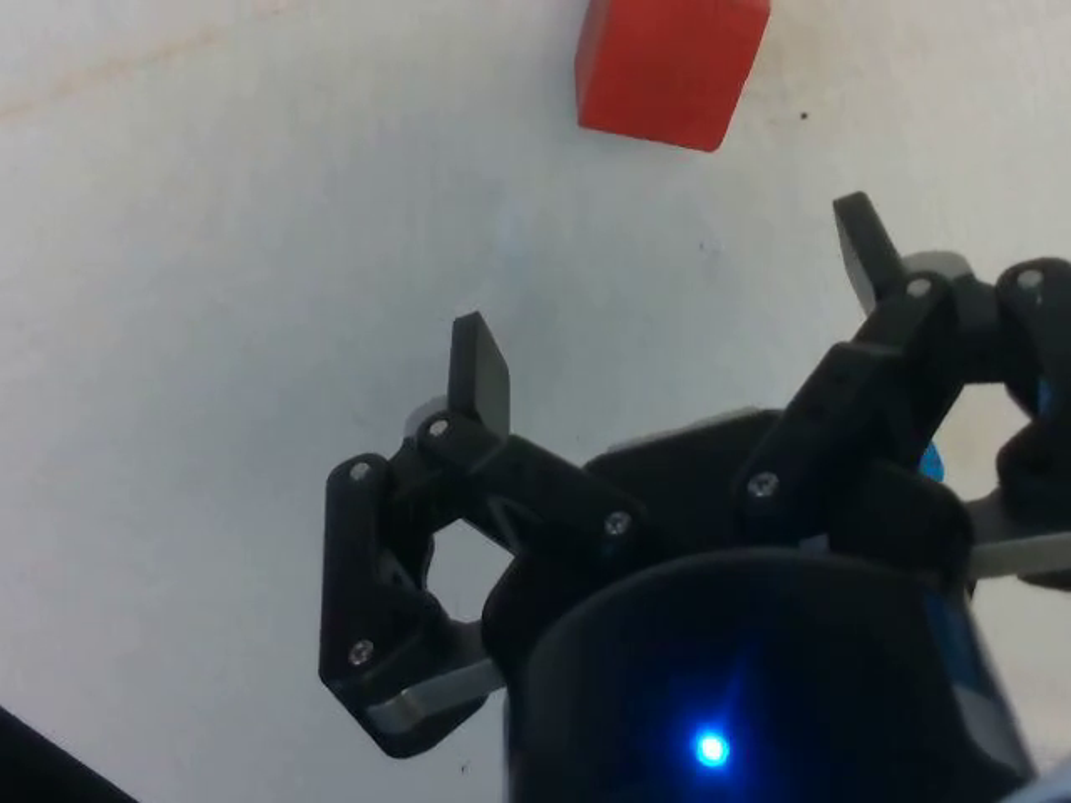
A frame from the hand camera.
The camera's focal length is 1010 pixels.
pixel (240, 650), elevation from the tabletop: 0 millimetres.
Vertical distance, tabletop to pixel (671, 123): 52 millimetres.
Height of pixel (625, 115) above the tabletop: 52 millimetres.
